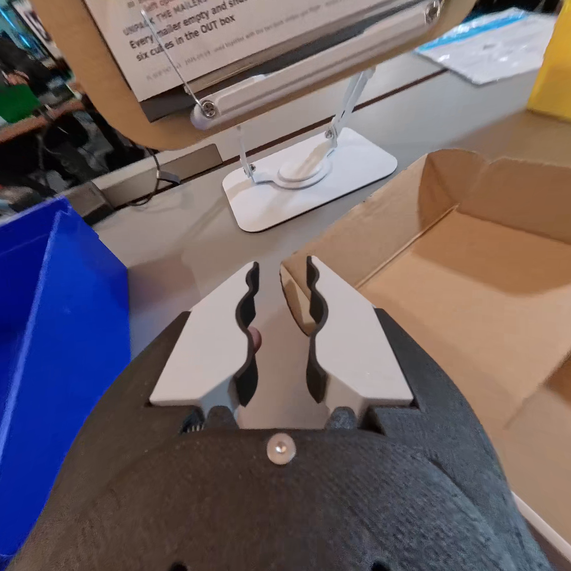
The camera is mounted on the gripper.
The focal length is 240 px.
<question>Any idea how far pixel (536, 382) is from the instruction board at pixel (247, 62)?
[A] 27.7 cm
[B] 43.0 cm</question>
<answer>A</answer>
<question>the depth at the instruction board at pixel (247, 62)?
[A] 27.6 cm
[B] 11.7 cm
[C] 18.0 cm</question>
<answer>C</answer>
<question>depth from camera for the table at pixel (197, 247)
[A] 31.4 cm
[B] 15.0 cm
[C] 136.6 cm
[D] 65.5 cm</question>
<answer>A</answer>
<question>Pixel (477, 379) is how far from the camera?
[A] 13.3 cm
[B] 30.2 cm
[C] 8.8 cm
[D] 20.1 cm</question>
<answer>A</answer>
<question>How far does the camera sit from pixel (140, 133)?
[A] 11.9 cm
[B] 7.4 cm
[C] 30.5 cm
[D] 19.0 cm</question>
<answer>D</answer>
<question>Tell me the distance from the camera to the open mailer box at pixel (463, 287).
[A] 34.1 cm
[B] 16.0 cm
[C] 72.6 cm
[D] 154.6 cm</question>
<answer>B</answer>
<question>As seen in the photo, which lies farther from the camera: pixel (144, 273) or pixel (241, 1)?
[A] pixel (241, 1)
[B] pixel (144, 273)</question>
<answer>B</answer>
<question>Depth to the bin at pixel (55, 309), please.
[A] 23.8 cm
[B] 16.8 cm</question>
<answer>B</answer>
